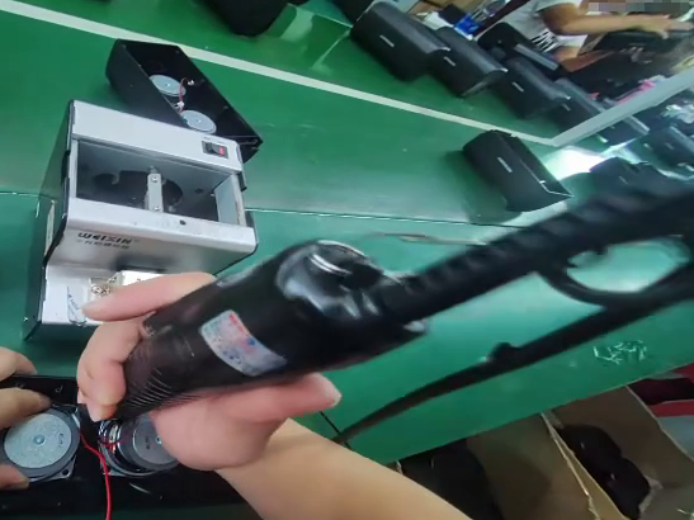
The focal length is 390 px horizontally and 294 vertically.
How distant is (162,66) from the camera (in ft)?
1.569

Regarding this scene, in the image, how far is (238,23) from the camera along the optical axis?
0.759m

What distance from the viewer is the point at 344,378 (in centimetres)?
50.0

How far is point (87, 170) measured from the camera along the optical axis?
23.5 centimetres

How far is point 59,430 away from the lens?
0.183 m

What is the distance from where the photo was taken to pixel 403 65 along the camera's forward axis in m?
1.580

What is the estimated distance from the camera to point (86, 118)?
8.44 inches

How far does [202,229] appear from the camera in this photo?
23.4cm

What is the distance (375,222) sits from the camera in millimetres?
1066
